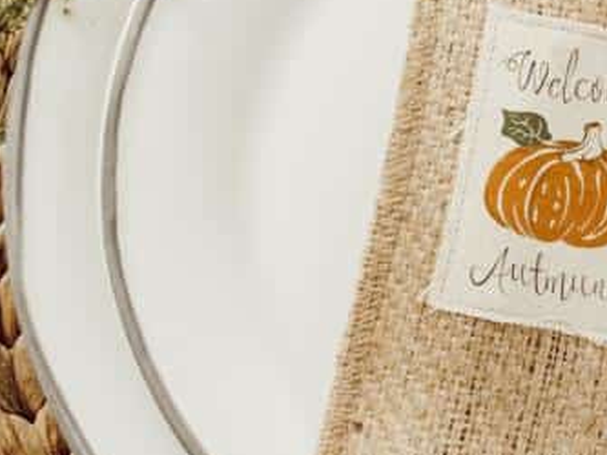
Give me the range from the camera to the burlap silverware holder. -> approx. 62.0cm
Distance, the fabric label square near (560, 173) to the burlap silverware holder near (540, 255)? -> approx. 2.1cm
